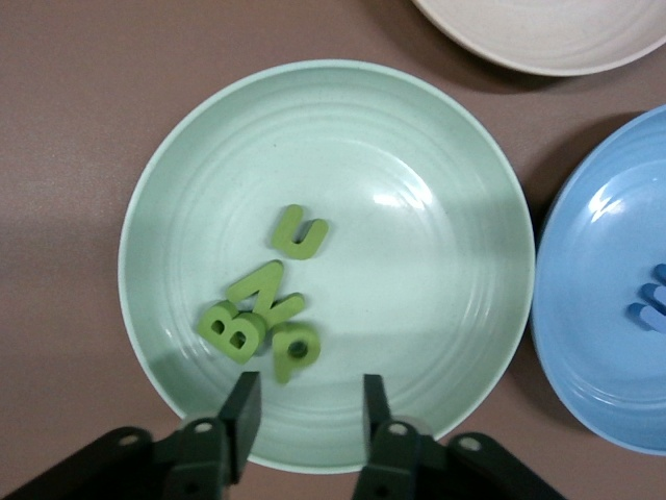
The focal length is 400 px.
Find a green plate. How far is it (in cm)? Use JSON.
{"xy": [414, 286], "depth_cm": 21.9}
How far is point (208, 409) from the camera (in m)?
0.197
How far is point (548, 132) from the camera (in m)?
0.223
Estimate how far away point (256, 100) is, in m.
0.183
